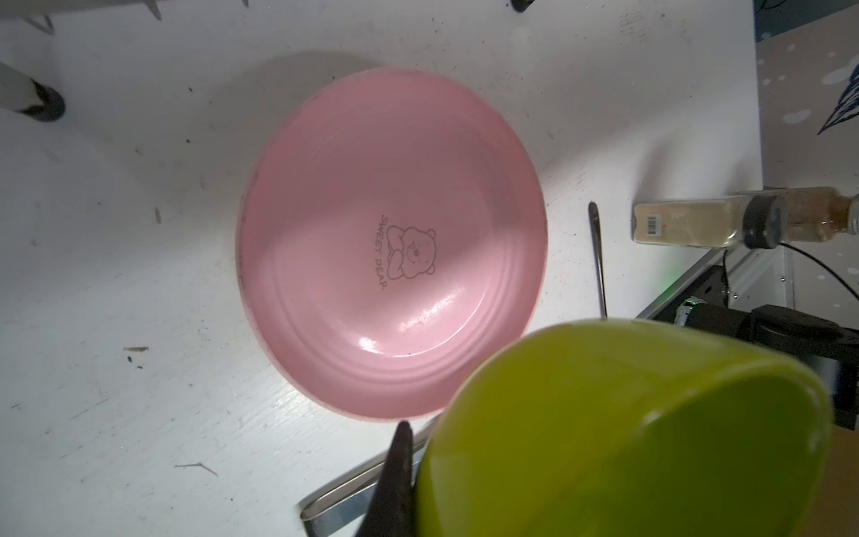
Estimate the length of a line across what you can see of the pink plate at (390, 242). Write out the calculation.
True size: about 19.3 cm
Opposite edges: (268, 354), (510, 128)
Size in the image = sqrt((510 - 268)^2 + (354 - 128)^2) = 331 px
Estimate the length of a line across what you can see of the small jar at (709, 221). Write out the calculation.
True size: about 4.2 cm
Opposite edges: (709, 199), (709, 247)
Size in the image = 247 - 199 = 48 px
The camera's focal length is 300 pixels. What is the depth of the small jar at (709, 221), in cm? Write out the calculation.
Distance from the camera = focal length * true size / size in the image = 300 * 4.2 / 48 = 26.2 cm
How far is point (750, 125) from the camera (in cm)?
41.9
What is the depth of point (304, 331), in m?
0.178
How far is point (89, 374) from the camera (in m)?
0.165
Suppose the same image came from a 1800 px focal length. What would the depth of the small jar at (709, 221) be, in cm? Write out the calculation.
Distance from the camera = focal length * true size / size in the image = 1800 * 4.2 / 48 = 157.5 cm
